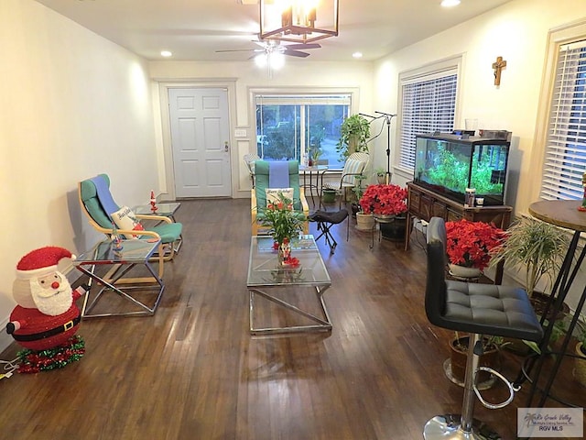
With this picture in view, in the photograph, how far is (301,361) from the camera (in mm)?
2553

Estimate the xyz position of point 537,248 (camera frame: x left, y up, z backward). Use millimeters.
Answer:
(-1476, -174, -2438)

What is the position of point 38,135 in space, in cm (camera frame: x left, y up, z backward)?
(208, 69, -330)

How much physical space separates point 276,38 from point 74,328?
86.5 inches

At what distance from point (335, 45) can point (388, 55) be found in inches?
50.3

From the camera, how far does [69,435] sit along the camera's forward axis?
1958 millimetres

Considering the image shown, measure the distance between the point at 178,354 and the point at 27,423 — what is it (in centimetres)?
86

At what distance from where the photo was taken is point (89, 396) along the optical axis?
7.33 ft

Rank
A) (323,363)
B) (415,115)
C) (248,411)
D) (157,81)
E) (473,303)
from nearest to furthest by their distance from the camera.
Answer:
(473,303), (248,411), (323,363), (415,115), (157,81)

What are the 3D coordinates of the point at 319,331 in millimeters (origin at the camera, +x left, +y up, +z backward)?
(-188, -803, -2908)

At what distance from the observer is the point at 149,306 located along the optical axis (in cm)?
331

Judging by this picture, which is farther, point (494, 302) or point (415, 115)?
point (415, 115)

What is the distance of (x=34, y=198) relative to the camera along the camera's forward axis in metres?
3.20

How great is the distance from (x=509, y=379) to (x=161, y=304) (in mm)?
2563

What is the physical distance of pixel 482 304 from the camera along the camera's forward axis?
5.86ft

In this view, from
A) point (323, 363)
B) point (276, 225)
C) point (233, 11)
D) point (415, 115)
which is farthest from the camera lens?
point (415, 115)

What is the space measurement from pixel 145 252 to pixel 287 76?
4889 millimetres

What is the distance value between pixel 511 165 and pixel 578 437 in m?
2.28

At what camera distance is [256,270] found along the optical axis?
3111mm

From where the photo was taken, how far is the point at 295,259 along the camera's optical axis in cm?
323

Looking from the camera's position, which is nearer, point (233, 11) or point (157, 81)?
point (233, 11)

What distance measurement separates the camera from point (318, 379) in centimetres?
237

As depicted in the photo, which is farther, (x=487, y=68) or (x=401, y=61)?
(x=401, y=61)
